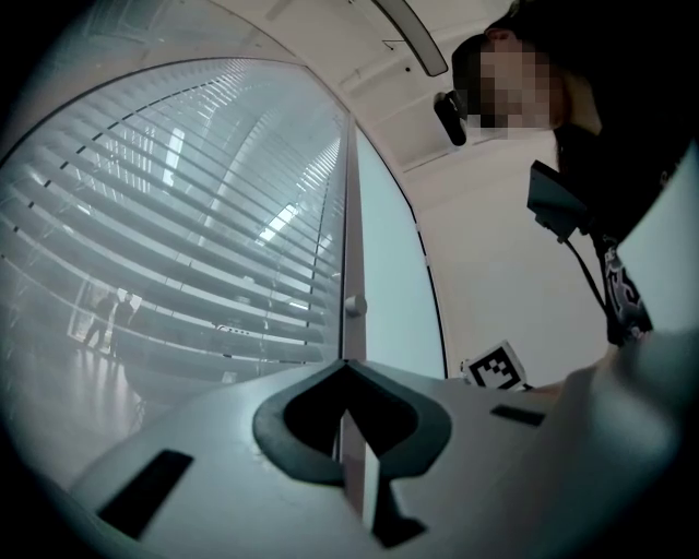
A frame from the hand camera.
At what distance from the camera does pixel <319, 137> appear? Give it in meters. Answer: 0.35 m
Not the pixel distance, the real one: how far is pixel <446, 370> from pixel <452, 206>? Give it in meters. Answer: 1.52 m
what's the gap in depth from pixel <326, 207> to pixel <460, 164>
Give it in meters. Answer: 1.34 m
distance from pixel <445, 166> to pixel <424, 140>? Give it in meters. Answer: 0.54 m
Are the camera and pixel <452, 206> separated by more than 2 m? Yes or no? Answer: no
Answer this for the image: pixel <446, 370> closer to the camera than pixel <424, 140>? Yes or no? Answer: yes
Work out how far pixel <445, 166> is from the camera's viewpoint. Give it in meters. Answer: 1.76 m
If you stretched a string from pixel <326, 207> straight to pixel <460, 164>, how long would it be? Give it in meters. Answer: 2.40 m
